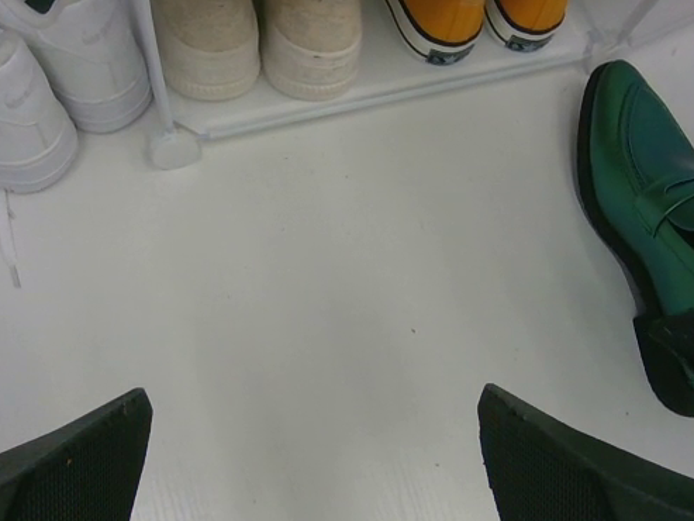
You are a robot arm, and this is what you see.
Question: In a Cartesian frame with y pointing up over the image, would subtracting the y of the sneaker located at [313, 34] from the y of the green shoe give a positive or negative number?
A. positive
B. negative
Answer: B

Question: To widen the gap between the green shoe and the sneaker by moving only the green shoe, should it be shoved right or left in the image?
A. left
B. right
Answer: B

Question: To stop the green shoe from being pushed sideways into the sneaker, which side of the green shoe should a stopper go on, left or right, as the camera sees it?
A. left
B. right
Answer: A

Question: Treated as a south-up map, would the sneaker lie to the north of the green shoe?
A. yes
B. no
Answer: B

